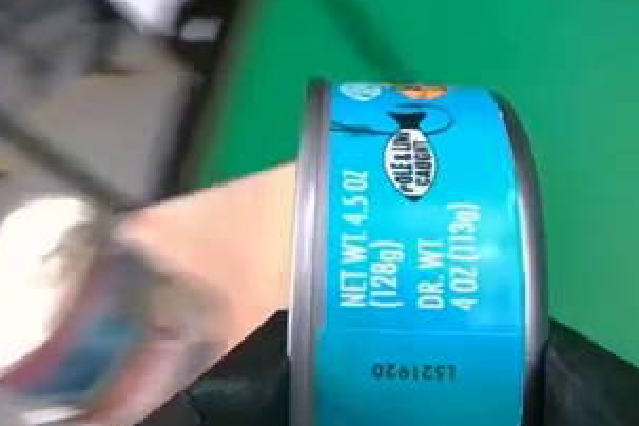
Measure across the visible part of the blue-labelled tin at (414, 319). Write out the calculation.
True size: about 3.4 cm
Opposite edges: (290, 317), (547, 322)
Size in the image = sqrt((547 - 290)^2 + (322 - 317)^2) = 257 px
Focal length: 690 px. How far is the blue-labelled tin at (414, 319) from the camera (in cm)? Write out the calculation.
Distance = focal length * true size / size in the image = 690 * 3.4 / 257 = 9.1 cm
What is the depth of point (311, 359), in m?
0.086
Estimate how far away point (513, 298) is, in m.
0.089
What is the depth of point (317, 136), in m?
0.100
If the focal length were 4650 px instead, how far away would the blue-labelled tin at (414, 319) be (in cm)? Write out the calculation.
Distance = focal length * true size / size in the image = 4650 * 3.4 / 257 = 61.5 cm
